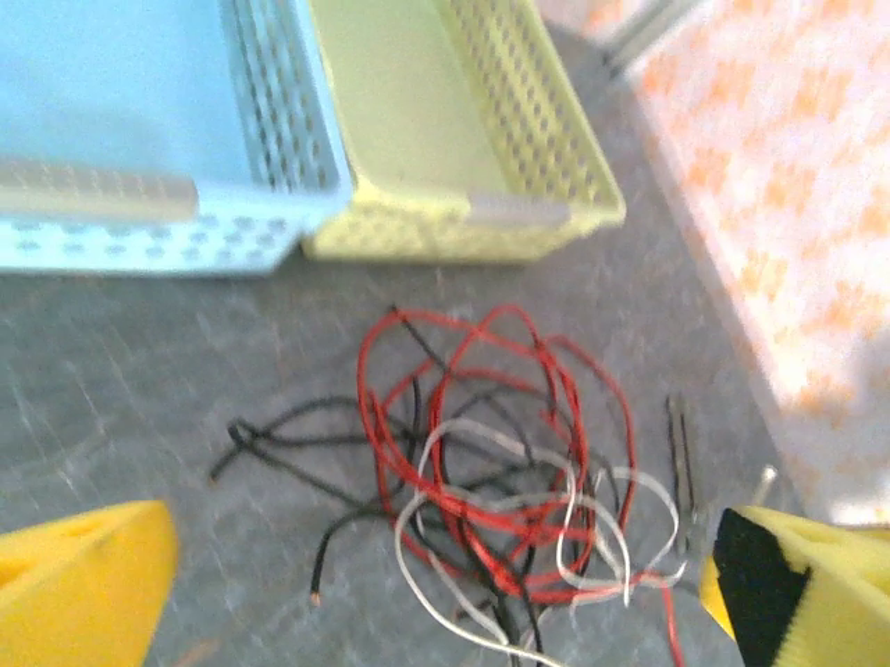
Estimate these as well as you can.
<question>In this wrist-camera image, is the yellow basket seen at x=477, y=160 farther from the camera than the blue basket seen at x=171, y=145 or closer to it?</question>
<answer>Farther.</answer>
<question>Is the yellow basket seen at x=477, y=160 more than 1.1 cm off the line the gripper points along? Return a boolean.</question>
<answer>True</answer>
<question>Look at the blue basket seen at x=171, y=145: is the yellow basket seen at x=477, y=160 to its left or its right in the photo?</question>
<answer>Right.</answer>
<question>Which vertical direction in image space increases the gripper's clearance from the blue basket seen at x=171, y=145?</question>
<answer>Down.</answer>
